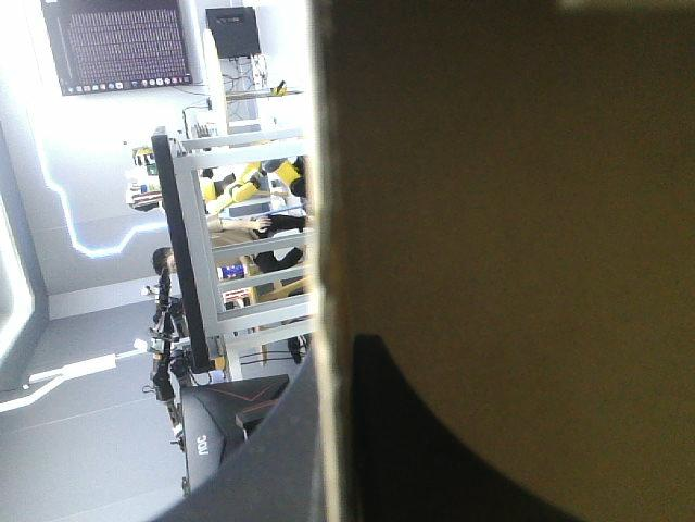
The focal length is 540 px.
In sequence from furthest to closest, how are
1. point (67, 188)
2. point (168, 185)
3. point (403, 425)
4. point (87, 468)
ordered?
point (67, 188) > point (87, 468) > point (168, 185) > point (403, 425)

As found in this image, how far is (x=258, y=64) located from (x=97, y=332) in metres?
2.49

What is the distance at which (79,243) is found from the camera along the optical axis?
4543mm

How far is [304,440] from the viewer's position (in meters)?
0.08

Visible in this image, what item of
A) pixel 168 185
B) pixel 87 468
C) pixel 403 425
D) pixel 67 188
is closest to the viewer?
pixel 403 425

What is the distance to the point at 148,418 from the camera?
3370 mm

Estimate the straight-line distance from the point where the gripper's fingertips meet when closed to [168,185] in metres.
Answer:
1.24

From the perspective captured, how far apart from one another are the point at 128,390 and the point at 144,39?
2663 millimetres

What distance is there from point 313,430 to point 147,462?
134.65 inches

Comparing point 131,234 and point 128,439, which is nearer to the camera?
point 128,439

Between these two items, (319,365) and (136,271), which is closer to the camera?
(319,365)

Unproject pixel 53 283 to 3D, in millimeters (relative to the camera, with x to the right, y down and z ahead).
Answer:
(-2438, 414, 4569)

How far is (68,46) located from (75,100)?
1.315 ft

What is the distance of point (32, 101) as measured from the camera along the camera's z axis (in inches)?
162.82

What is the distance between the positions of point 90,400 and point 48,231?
5.295 ft

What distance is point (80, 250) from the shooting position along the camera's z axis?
4564 millimetres

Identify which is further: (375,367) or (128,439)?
(128,439)

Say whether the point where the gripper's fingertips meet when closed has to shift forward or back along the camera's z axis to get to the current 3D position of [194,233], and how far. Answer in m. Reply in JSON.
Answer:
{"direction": "forward", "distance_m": 1.216}

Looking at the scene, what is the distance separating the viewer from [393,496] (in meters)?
0.06

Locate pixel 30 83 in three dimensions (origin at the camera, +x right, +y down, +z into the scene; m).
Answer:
(-2.358, -1.141, 4.100)

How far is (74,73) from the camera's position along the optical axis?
4.19 meters

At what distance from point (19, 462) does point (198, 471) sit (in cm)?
237.7

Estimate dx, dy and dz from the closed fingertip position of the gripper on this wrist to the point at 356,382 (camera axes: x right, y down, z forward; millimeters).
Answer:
(1, -5, -23)

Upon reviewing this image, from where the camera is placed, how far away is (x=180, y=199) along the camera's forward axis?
130.0 centimetres

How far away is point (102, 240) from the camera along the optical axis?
4.59m

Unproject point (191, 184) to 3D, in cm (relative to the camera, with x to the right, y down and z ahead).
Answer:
(-36.6, -12.1, 130.1)

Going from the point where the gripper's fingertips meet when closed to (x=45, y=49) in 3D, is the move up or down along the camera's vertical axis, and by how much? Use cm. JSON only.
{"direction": "up", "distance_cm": 141.7}
